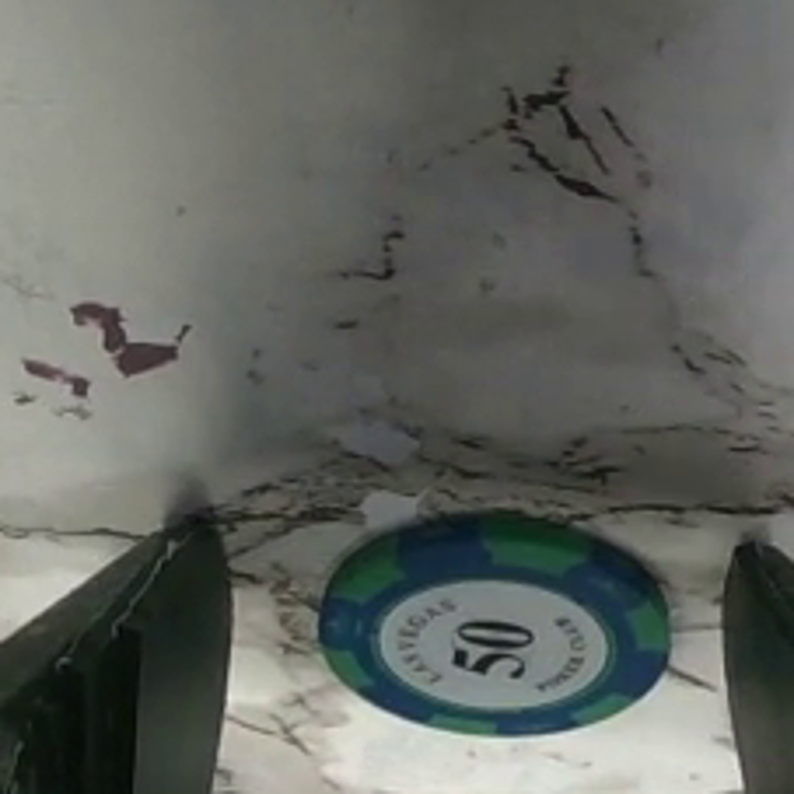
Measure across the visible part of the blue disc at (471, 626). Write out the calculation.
True span ≈ 3.9 cm
Edge pixels: (320, 626), (669, 626)
Apparent span = 669 − 320 = 349 px
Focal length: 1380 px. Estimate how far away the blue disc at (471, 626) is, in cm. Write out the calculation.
Depth = focal length × true span / apparent span = 1380 × 3.9 / 349 = 15.4 cm
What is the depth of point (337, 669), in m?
0.162
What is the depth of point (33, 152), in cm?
11.1
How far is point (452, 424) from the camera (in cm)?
13.4
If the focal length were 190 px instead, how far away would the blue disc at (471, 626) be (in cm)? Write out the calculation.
Depth = focal length × true span / apparent span = 190 × 3.9 / 349 = 2.1 cm
